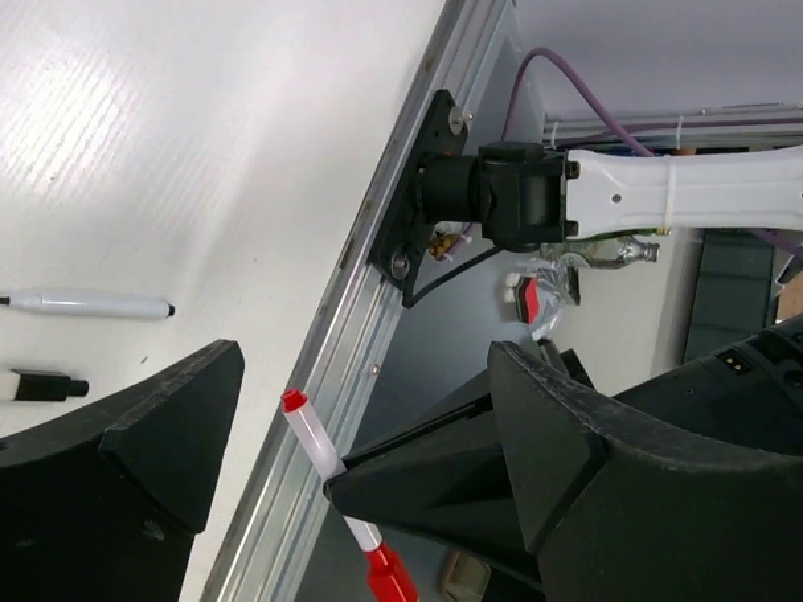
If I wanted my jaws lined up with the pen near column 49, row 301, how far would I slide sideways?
Close to 152 mm left.

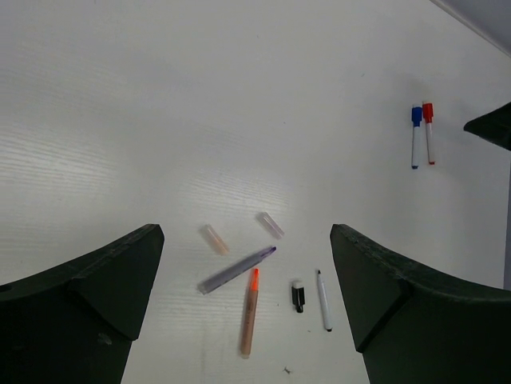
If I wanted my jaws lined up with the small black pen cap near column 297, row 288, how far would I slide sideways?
Close to 58 mm right.

